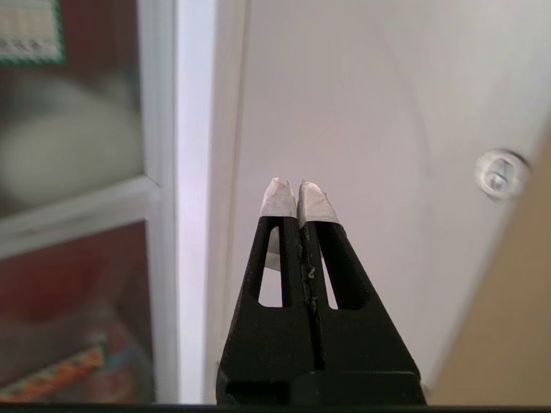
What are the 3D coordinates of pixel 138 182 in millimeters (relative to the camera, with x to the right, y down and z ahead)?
(-296, -52, 791)

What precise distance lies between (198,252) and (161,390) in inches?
22.12

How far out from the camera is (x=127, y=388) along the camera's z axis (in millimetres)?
1017

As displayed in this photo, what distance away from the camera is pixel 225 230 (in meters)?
0.786

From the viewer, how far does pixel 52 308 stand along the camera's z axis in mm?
773

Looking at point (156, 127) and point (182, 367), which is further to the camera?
point (182, 367)

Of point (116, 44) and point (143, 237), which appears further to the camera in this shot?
point (143, 237)

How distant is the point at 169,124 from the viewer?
0.749 metres

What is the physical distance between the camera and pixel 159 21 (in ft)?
2.126

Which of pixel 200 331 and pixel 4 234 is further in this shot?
pixel 200 331

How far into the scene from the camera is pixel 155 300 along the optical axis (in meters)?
0.958

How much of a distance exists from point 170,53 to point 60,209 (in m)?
0.367

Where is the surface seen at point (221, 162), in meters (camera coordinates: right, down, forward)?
(-0.101, -0.082, 0.695)

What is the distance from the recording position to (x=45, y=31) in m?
0.530

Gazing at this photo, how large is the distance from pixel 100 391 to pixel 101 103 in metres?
0.750

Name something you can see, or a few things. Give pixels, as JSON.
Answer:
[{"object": "round fitting", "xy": [500, 174]}, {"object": "door", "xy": [9, 143]}]

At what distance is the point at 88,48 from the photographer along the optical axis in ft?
1.918

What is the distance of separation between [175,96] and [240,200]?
0.782ft
